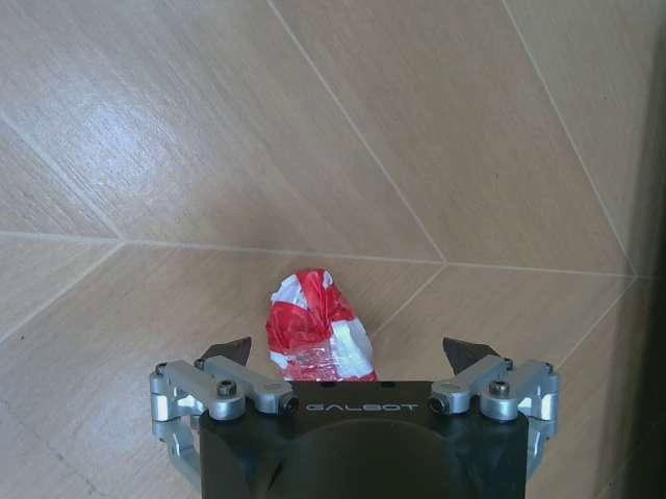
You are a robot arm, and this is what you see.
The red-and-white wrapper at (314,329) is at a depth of 9 in.
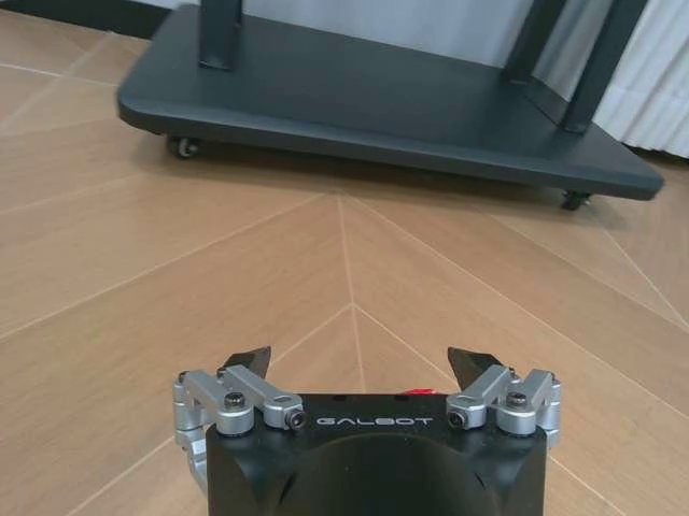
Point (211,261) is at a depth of 16 in.
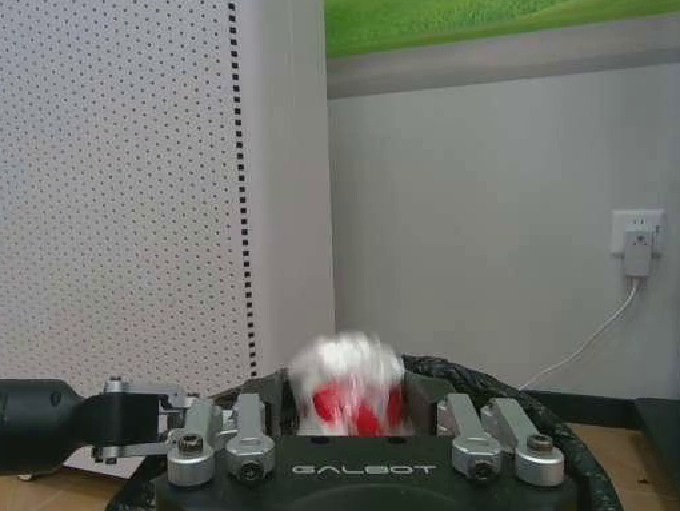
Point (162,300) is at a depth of 29 in.
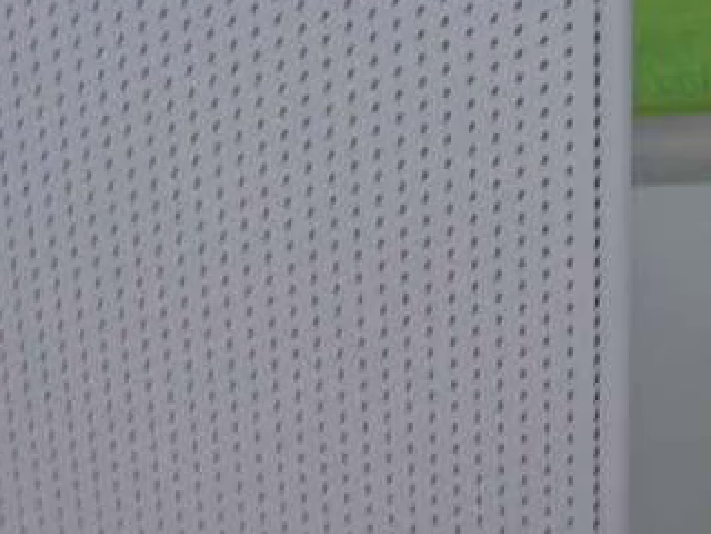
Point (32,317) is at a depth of 28 in.
